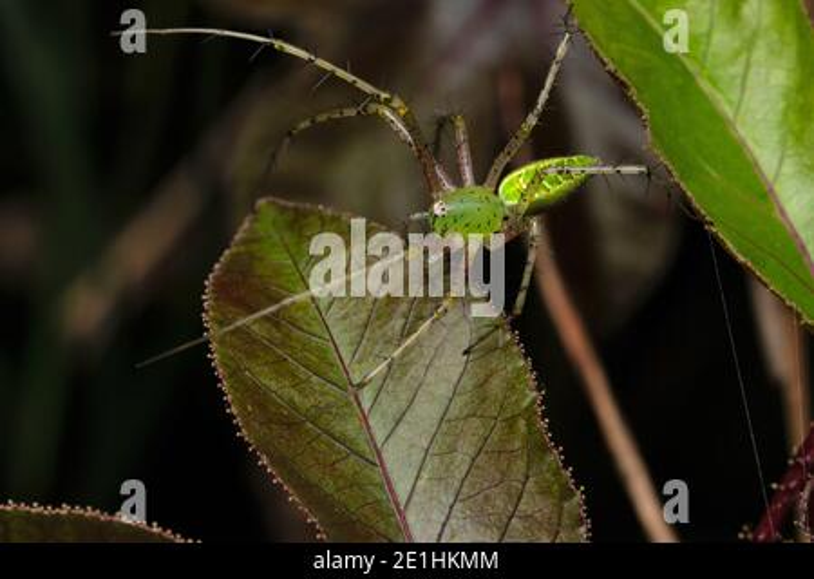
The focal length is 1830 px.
What's the minimum gripper opening that fits around the green lynx spider at (449, 198)?
=> About 4.2 cm.
Estimate the camera's range to the green leaf at (395, 424).
=> About 13.9 cm.
Quick one: depth of the green lynx spider at (449, 198)?
=> About 19.0 cm.
